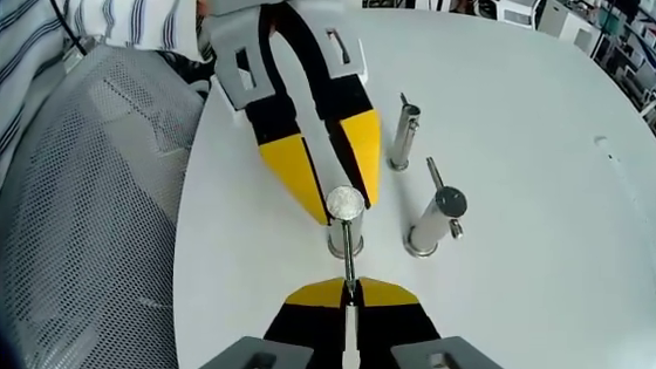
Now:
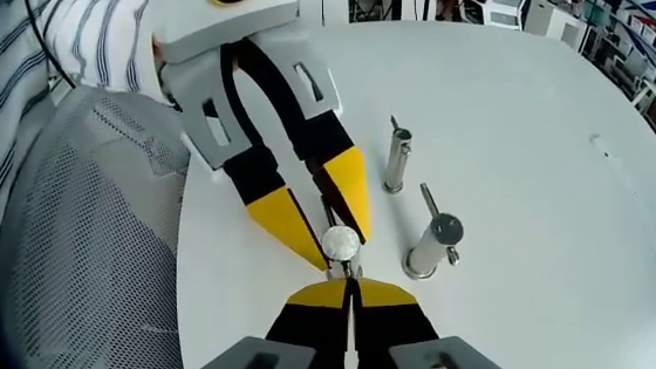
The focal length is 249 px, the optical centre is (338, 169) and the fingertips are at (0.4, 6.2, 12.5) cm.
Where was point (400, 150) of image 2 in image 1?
[408, 125]
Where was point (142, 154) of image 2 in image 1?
[149, 125]
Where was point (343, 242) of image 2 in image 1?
[348, 202]
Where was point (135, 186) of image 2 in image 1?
[139, 156]
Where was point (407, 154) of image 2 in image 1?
[414, 129]
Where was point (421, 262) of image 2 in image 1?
[422, 240]
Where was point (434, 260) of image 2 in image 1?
[435, 237]
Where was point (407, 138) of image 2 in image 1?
[415, 114]
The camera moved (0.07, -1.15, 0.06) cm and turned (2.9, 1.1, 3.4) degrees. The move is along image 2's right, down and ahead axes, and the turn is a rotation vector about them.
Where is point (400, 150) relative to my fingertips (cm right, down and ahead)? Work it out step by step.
Match in image 1: (408, 125)
Lens distortion: small
With the camera's turn undone = (408, 125) rotated by (-2.9, -1.1, -3.4) degrees = (400, 134)
Parallax in y = 134 - 150 = -16 px
Pixels from centre = 134 - 169 = -35 px
Depth = (focal length * move down - pixels from centre * move ahead) / parallax = (249 * (-1.15) - (-35) * 0.06) / (-16) = (-286.35 - (-2.1)) / (-16) = -284.25 / (-16) = 17.8 cm
Right of the camera = (x - centre x) * depth / focal length = (400 - 338) * 17.8 / 249 = 4.4 cm
Down from the camera = (y - centre y) * depth / focal length = (150 - 169) * 17.8 / 249 = -1.4 cm
Offset = (right, down, depth) - fingertips = (4.4, -1.4, 17.8) - (0.4, 6.2, 12.5) = (4.0, -7.6, 5.3) cm
If I closed now, would that point be between the fingertips? no
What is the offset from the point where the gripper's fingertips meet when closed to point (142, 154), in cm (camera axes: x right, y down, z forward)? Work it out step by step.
Match in image 1: (149, 125)
Lens distortion: too large to triangulate
Depth: about 21.6 cm
Right of the camera: about -22.2 cm
Down from the camera: about -1.8 cm
Offset = (right, down, depth) - fingertips = (-22.2, -1.8, 21.6) - (0.4, 6.2, 12.5) = (-22.6, -8.0, 9.1) cm
If I closed now, would that point be between the fingertips? no
